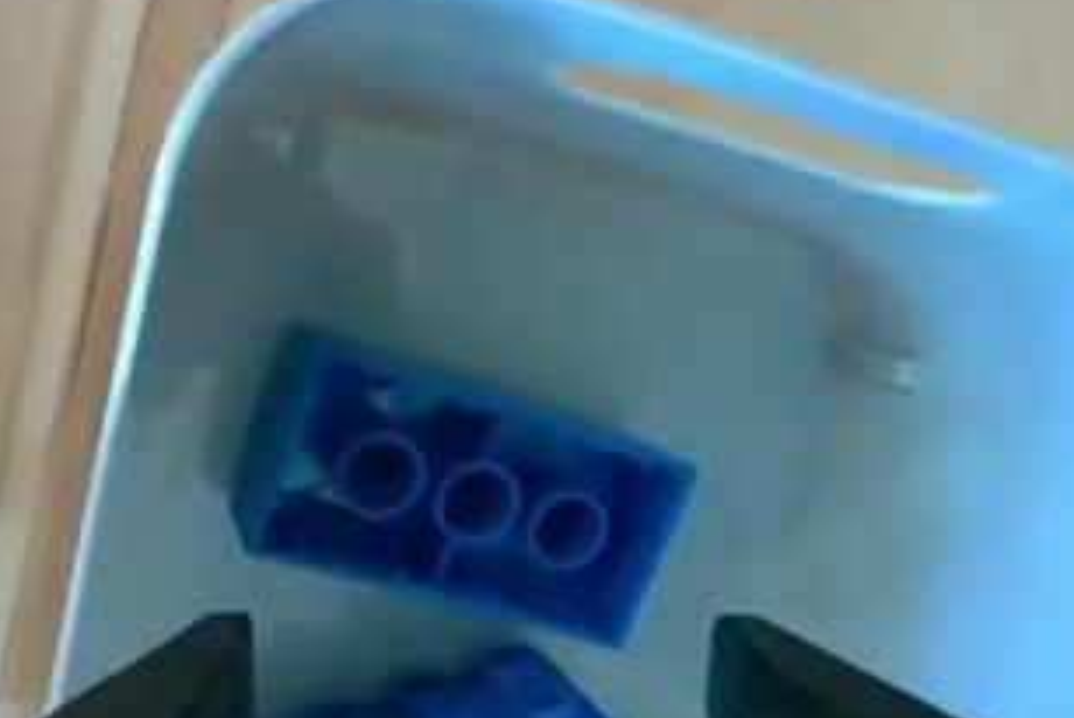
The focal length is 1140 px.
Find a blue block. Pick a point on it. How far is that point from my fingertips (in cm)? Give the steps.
Where the fingertips would meet: pixel (501, 674), depth ≈ 11.0 cm
Blue block: pixel (425, 485), depth ≈ 16.7 cm
Ahead = object depth - fingertip depth = 16.7 - 11.0 = 5.7 cm
Right of the fingertips ≈ -0.6 cm
Down from the fingertips ≈ -1.8 cm
Straight-line distance = √(ahead² + right² + down²) = √(5.7² + (-0.6)² + (-1.8)²) = 6.0 cm
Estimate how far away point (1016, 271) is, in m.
0.162
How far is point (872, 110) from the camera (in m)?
0.112
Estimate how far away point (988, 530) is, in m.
0.182
